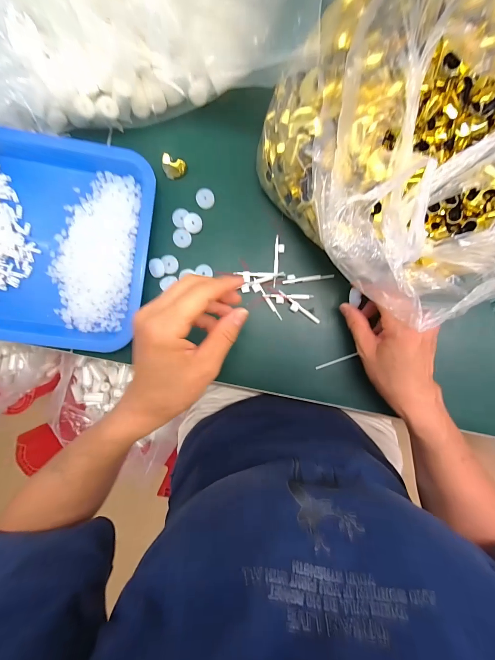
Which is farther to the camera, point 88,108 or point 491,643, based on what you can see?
point 88,108

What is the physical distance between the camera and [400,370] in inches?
10.73

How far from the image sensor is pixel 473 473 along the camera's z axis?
11.30 inches

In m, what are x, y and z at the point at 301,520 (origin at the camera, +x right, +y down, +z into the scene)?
(0.039, 0.137, 0.209)

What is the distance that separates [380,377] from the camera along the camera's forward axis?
0.940ft

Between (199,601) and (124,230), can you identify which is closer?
(199,601)

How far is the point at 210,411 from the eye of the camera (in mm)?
508

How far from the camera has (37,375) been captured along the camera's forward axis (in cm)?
75.9

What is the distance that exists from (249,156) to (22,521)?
1.461 feet

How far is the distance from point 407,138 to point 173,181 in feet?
0.802

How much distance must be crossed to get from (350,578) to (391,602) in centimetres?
2.4

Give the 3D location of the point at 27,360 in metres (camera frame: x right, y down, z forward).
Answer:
(-0.564, 0.077, 0.746)

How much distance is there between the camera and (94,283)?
33.5 cm

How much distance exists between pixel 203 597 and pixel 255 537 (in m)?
0.048

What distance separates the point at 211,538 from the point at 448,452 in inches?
9.19

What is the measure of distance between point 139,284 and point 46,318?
0.120 meters

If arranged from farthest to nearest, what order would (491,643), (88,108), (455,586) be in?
(88,108)
(455,586)
(491,643)

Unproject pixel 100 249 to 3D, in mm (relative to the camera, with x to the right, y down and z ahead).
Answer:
(-168, -92, 332)

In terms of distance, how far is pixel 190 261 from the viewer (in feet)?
1.153

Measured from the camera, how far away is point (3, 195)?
13.00 inches

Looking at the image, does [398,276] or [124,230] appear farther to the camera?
[124,230]

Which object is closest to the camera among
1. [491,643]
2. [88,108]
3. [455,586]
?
[491,643]

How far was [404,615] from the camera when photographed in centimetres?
17.0
